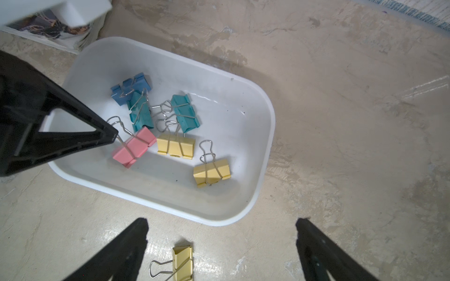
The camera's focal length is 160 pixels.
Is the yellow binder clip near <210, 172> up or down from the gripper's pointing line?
down
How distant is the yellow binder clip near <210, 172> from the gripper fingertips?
0.129 m
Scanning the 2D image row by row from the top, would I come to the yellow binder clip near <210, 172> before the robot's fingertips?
yes
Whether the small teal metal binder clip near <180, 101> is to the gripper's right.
no
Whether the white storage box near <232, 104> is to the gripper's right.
yes
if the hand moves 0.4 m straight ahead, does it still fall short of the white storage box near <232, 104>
no
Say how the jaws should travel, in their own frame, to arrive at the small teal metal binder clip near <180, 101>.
left by 0.068 m, then up by 0.025 m, then forward by 0.185 m
